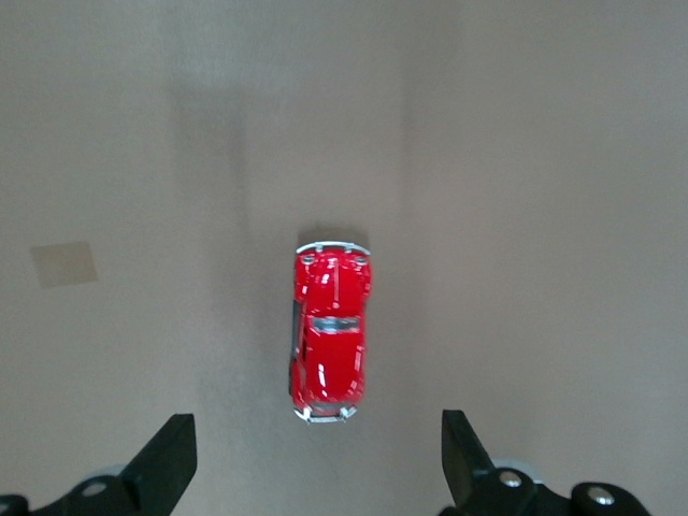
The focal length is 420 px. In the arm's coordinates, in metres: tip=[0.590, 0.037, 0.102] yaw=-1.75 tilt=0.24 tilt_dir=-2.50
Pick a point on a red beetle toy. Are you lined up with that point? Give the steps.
Red beetle toy: at (329, 333)
Going straight down, the gripper lands at: (306, 346)
Error right in the image ~ 0.012 m
Error up in the image ~ 0.006 m
Image right, in the arm's axes = (cos(yaw), sin(yaw)) = (cos(-1.75), sin(-1.75)) = (-0.178, -0.984)
Image up, in the arm's axes = (-sin(yaw), cos(yaw)) = (0.984, -0.178)
Move = error right * image right + error up * image up = 0.012 * (-0.178, -0.984) + 0.006 * (0.984, -0.178) = (0.004, -0.013) m
Goal = tip + move = (0.590, 0.037) + (0.004, -0.013) = (0.594, 0.024) m
Length of the move = sqrt(0.004**2 + (-0.013)**2) = 0.014 m
Lined up (within 0.02 m)? 0.014 < 0.02, so yes
